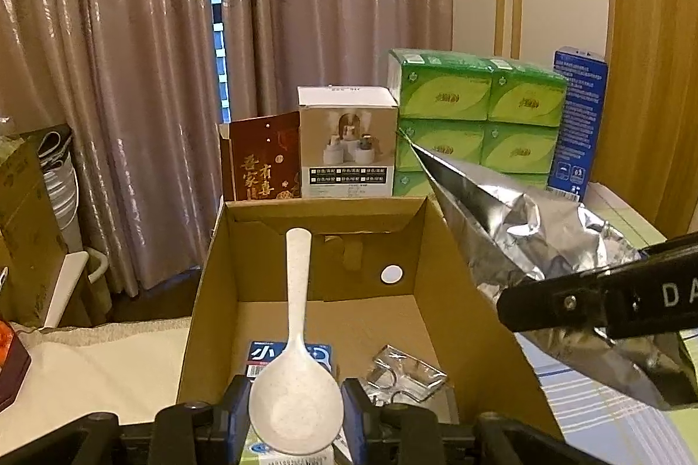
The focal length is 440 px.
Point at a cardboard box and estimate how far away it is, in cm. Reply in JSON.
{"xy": [347, 123], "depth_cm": 55.0}
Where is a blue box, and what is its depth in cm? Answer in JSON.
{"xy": [585, 68], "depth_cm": 49.7}
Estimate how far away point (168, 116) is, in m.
1.424
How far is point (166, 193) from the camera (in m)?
1.594
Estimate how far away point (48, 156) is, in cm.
114.7
